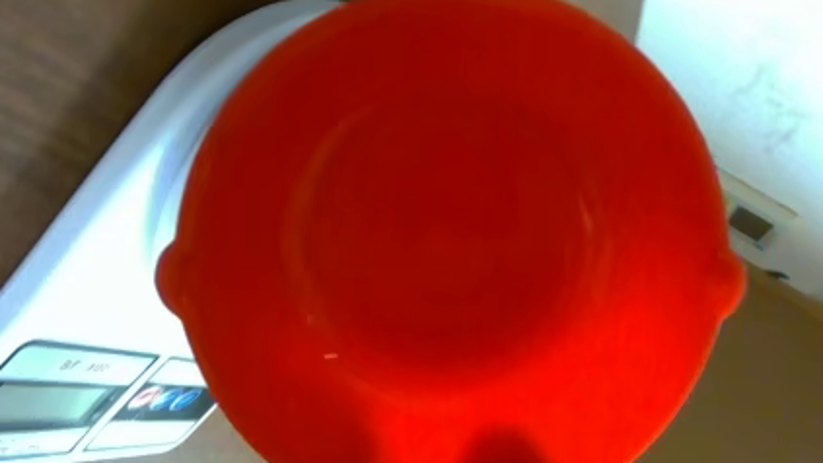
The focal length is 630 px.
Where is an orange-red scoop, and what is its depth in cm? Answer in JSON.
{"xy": [452, 277], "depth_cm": 8.8}
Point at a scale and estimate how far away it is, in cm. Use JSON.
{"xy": [63, 386], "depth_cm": 22.4}
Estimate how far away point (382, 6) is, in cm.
7.8
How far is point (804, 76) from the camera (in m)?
0.572
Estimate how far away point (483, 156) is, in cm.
8.6
